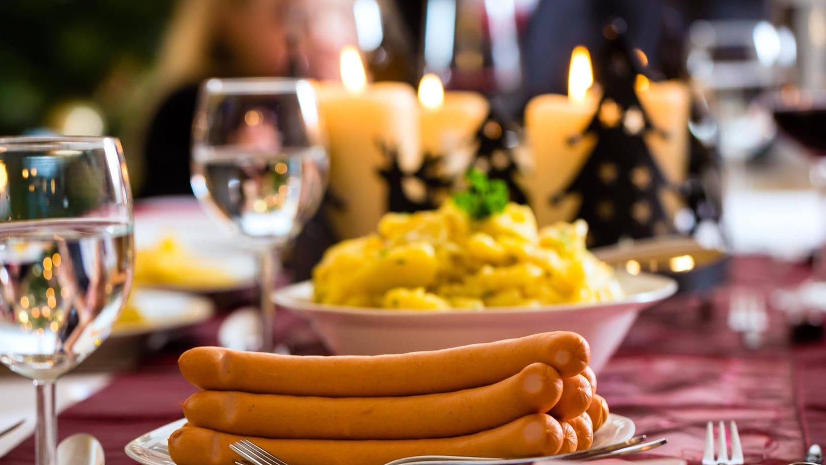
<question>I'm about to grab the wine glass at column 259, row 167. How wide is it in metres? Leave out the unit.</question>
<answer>0.096</answer>
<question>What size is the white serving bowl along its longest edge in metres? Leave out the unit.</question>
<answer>0.238</answer>
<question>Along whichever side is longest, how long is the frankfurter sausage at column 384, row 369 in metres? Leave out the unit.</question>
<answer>0.191</answer>
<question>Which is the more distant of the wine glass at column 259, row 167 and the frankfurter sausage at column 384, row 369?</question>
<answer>wine glass</answer>
